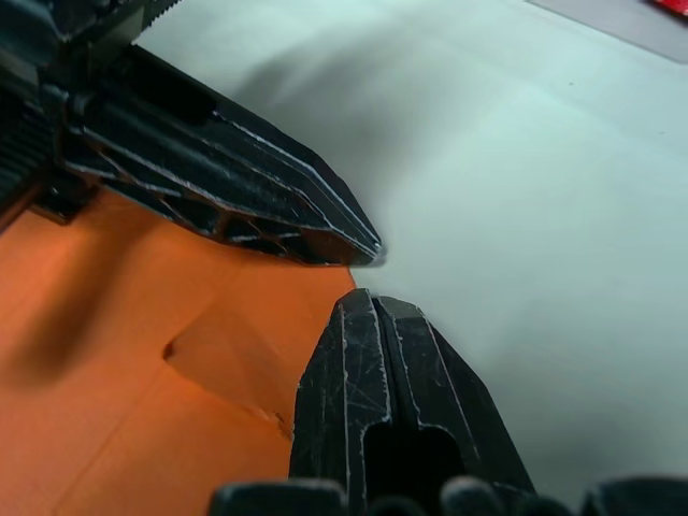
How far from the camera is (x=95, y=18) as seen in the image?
0.077 metres

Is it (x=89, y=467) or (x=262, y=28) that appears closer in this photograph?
(x=89, y=467)

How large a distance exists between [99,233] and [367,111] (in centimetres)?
9.3

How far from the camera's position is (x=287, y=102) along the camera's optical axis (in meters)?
0.148

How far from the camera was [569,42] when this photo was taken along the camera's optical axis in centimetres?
16.9

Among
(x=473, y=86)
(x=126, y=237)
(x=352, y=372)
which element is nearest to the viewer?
(x=352, y=372)

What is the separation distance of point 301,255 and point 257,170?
0.025 metres

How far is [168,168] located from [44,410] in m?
0.061

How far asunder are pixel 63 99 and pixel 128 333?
0.054 metres

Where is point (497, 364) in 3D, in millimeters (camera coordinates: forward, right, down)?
(97, 35, 25)

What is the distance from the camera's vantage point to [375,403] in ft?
0.202

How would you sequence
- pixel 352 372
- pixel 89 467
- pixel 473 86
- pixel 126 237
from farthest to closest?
pixel 473 86 > pixel 126 237 > pixel 89 467 > pixel 352 372

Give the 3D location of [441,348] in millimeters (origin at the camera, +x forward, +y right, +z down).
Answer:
(72, 17, 16)

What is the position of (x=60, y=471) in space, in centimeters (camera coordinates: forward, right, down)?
(8.7, -6.0, 4.6)

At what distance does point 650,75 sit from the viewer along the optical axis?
159 mm

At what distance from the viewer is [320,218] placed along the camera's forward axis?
10.0cm

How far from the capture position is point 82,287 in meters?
0.112

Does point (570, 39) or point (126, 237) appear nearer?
point (126, 237)

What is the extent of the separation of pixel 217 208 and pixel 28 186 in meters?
0.042

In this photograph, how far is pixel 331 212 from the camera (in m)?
0.102

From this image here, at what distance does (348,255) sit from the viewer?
0.357 feet

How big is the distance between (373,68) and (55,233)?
0.394 feet

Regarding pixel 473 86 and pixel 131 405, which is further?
pixel 473 86
